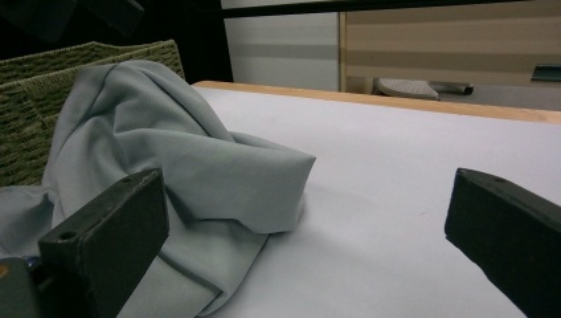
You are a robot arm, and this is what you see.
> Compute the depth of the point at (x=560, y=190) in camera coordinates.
0.256 m
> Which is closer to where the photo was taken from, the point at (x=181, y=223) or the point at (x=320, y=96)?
the point at (x=181, y=223)
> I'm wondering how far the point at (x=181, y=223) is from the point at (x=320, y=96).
0.408 m
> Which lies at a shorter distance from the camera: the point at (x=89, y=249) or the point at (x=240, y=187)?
the point at (x=89, y=249)
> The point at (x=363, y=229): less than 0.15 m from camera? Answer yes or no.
no
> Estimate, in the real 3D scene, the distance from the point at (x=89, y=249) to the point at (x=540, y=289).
0.101 m
